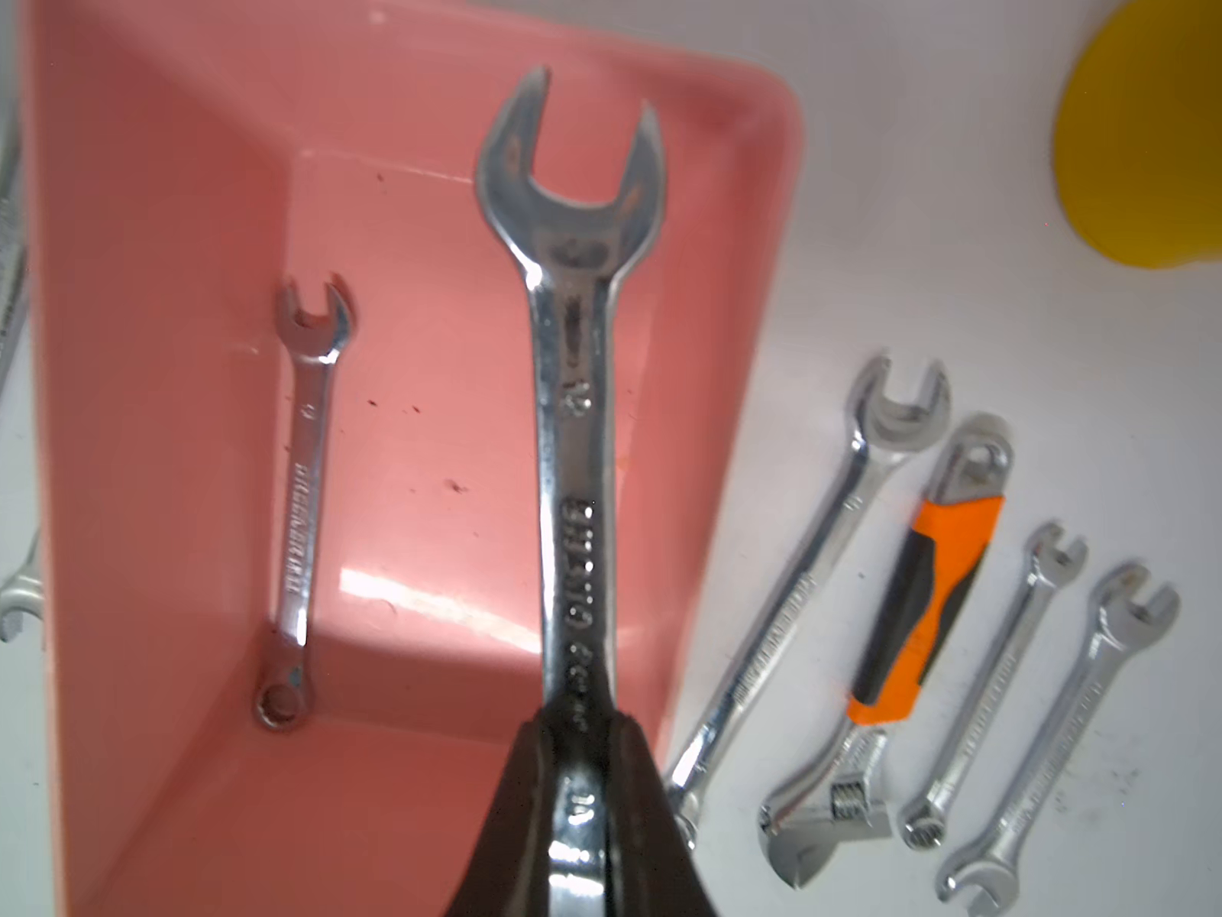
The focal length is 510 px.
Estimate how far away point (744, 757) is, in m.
0.24
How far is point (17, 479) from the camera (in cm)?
20.0
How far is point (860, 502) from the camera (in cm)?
21.5
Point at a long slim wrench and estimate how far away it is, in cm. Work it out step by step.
Location: (1055, 565)
Opposite edges: (909, 846), (1058, 548)
Size in pixels = sqrt((1058 - 909)^2 + (846 - 548)^2) = 333 px
Physical size ≈ 15.0 cm
Depth = focal length * physical size / size in pixels = 510 * 15.0 / 333 = 23.0 cm
